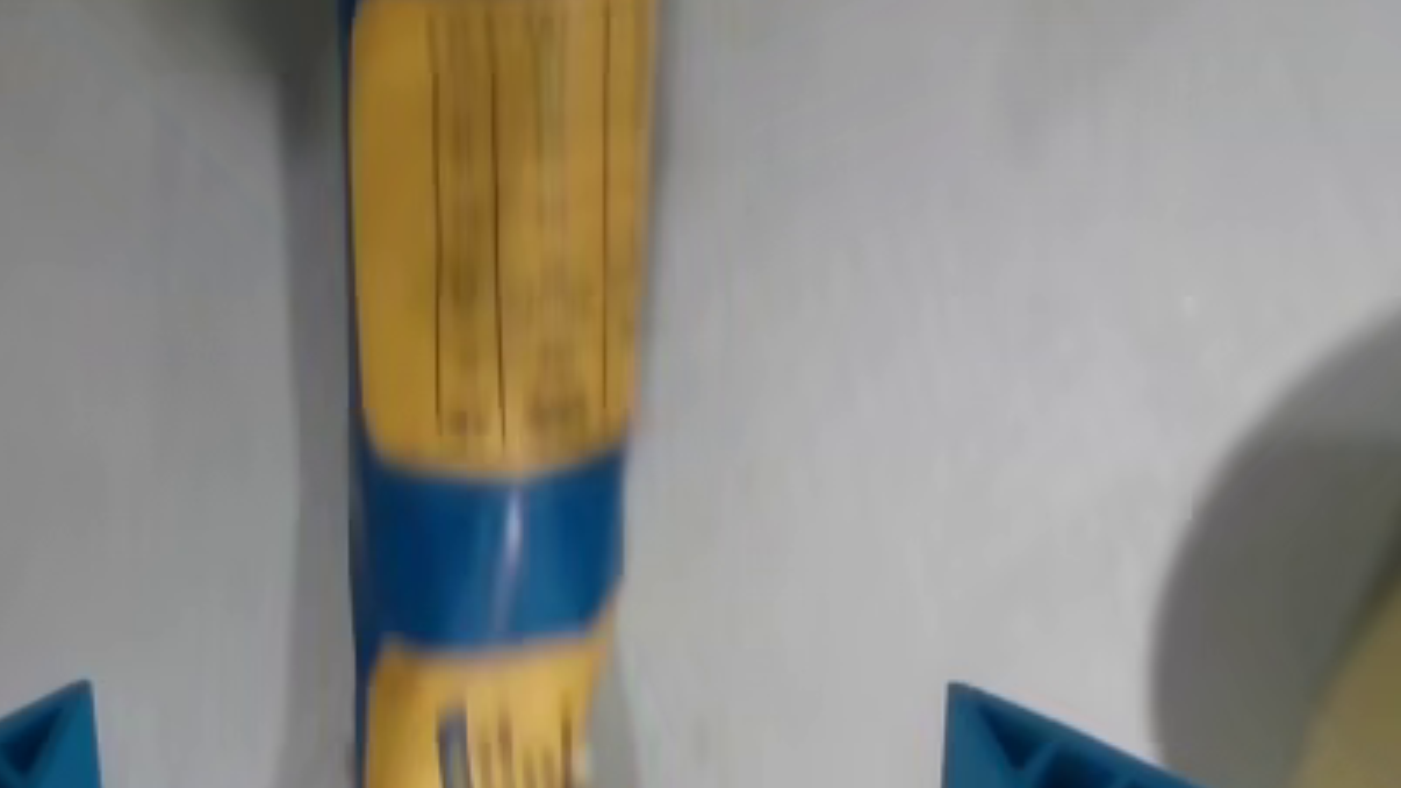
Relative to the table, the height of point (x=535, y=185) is 3.7 centimetres.
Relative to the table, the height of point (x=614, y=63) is 3.4 centimetres.
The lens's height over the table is 25.5 centimetres.
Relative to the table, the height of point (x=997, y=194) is 0.0 centimetres.
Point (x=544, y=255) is 3.7 centimetres above the table.
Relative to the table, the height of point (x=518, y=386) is 3.6 centimetres.
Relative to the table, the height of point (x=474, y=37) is 3.8 centimetres.
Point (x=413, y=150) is 3.6 centimetres above the table.
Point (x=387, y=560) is 3.0 centimetres above the table.
